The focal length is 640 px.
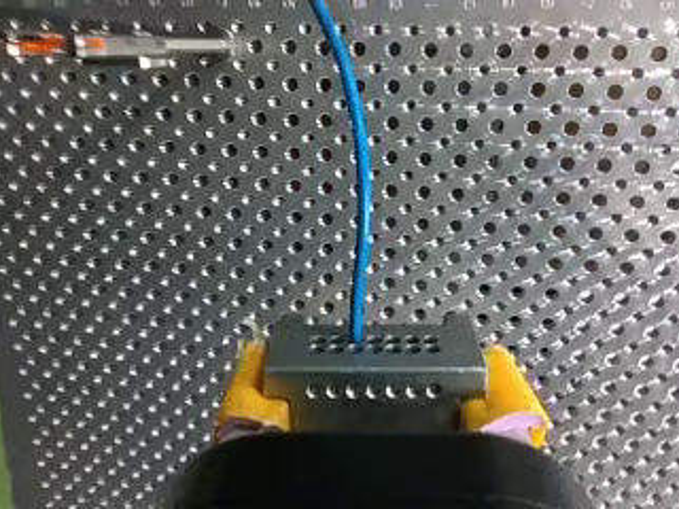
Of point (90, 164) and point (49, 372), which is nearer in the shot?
point (90, 164)

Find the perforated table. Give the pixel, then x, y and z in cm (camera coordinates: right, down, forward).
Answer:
(601, 213), at (15.1, -2.4, 36.5)

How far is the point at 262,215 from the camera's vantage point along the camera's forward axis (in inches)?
16.15

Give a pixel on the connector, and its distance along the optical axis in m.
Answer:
(370, 359), 0.127 m

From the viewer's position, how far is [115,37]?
245 millimetres

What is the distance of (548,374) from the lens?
0.402 metres

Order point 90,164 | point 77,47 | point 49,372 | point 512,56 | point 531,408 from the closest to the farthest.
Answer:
point 531,408 → point 77,47 → point 512,56 → point 90,164 → point 49,372

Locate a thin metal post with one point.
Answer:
[151,45]

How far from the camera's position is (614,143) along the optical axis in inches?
13.82

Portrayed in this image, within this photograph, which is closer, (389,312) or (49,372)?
(389,312)

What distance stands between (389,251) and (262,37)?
147 millimetres

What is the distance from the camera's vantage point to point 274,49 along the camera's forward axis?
373 millimetres

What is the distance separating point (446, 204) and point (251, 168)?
0.122 m

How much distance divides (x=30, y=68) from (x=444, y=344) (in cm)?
37.2

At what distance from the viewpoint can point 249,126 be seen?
390 millimetres

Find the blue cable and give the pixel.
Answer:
[363,191]

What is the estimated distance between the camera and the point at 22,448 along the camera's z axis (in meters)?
0.508

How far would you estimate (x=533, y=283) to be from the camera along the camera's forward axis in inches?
15.19

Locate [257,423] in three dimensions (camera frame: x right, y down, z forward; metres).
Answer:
(-0.015, 0.032, 0.121)

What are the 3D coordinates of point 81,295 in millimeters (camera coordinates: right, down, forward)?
(-178, 29, 452)

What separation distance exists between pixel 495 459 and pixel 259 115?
33.4cm
